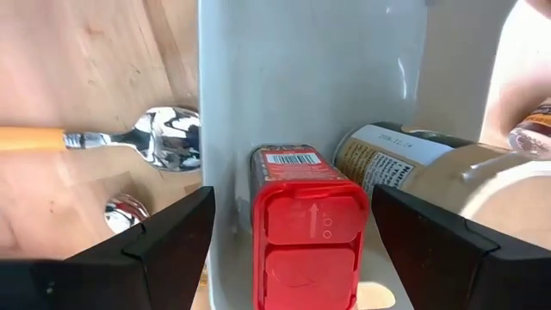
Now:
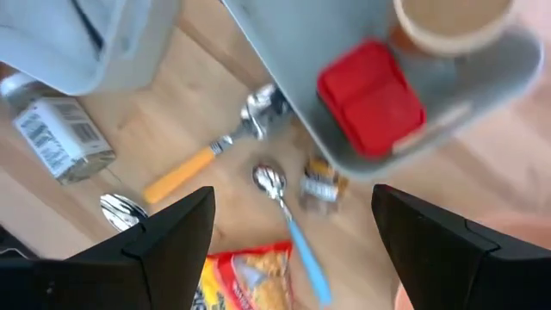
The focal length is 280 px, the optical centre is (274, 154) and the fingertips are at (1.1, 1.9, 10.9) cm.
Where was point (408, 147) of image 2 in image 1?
out of view
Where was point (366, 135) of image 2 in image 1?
[275, 298]
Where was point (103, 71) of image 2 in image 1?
out of view
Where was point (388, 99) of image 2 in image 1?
[330, 265]
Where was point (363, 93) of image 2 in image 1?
[306, 246]
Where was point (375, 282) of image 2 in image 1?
out of view
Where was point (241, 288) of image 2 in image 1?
out of view
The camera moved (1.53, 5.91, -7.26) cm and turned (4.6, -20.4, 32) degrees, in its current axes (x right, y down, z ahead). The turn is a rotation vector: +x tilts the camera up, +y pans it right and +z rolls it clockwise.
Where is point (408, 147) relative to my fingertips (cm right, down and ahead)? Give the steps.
Same point in image 1: out of view, so can't triangulate
Depth by eye ≈ 17.9 cm
Right of the camera = (x − centre x) × depth / focal length = (408 − 274) × 17.9 / 280 = 8.6 cm
Down from the camera = (y − centre y) × depth / focal length = (147 − 154) × 17.9 / 280 = -0.4 cm
From the fingertips = (right, down, depth) − fingertips = (8.6, -0.4, 17.9) − (1.1, 1.9, 10.9) = (7.5, -2.3, 7.0) cm
Would closing now pinch that exact spot? no
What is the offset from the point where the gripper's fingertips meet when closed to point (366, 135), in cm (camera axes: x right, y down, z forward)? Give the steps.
Same point in image 1: (275, 298)
Lens distortion: small
With the camera's turn undone = (275, 298) rotated by (-4.6, 20.4, -32) degrees = (477, 290)
Disparity in y = 290 − 135 = 155 px
Pixels from centre = 290 − 154 = 136 px
Depth = (focal length × move down − pixels from centre × move ahead) / disparity = (280 × 5.91 − 136 × (-7.26)) / 155 = (1654.8 − (-987.36)) / 155 = 2642.16 / 155 = 17.0 cm
Right of the camera = (x − centre x) × depth / focal length = (366 − 274) × 17.0 / 280 = 5.6 cm
Down from the camera = (y − centre y) × depth / focal length = (135 − 154) × 17.0 / 280 = -1.2 cm
From the fingertips = (right, down, depth) − fingertips = (5.6, -1.2, 17.0) − (1.1, 1.9, 10.9) = (4.5, -3.1, 6.1) cm
Would closing now pinch that exact spot? no
